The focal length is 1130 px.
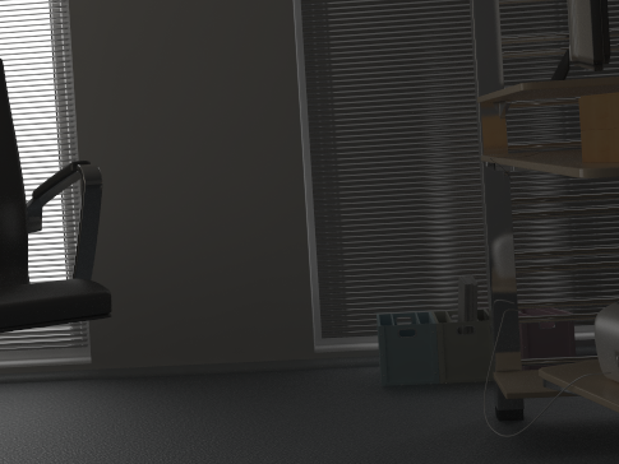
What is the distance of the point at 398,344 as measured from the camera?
367 centimetres

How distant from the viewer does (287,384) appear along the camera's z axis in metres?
3.79

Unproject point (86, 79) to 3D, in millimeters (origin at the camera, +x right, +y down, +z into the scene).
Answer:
(-798, -544, 3990)

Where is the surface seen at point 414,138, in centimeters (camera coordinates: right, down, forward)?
(37, -34, 404)

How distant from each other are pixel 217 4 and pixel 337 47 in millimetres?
455

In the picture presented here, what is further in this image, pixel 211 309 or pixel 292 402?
pixel 211 309

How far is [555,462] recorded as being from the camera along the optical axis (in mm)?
2764

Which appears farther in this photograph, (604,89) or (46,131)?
(46,131)

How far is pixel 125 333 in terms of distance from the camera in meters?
4.06

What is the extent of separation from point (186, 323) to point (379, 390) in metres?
0.80

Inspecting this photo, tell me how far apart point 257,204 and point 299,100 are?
1.32ft

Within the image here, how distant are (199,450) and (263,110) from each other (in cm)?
139

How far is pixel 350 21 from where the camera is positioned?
401cm

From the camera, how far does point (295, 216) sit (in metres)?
4.00

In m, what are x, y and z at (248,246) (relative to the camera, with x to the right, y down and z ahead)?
(-0.22, 0.05, 4.02)

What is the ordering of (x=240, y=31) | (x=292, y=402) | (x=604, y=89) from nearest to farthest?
1. (x=604, y=89)
2. (x=292, y=402)
3. (x=240, y=31)

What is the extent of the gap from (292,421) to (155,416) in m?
0.44

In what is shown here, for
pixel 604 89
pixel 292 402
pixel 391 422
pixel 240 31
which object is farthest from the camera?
pixel 240 31

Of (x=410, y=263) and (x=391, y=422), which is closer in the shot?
(x=391, y=422)

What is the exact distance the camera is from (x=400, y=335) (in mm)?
3911

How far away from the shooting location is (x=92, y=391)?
3.84 metres

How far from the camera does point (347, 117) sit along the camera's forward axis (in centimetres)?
404

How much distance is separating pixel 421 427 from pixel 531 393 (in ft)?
1.24
